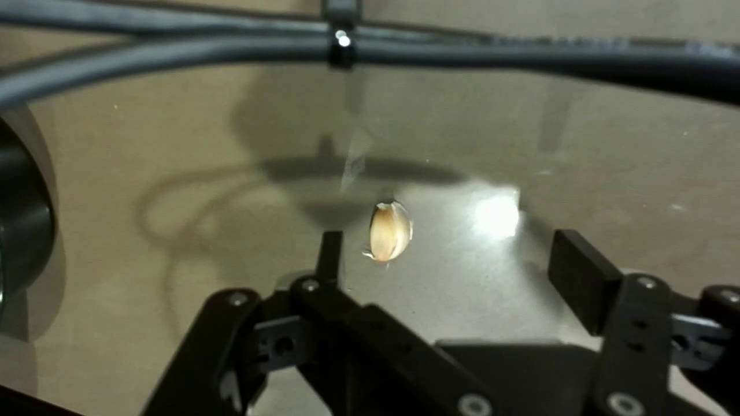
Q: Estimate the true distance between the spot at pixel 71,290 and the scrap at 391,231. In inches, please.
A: 8
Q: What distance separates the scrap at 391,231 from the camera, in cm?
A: 21
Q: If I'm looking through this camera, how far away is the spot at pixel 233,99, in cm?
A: 21
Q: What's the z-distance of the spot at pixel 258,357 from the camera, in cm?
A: 11
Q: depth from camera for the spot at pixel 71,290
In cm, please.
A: 26
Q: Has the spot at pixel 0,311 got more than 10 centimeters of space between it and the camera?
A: yes
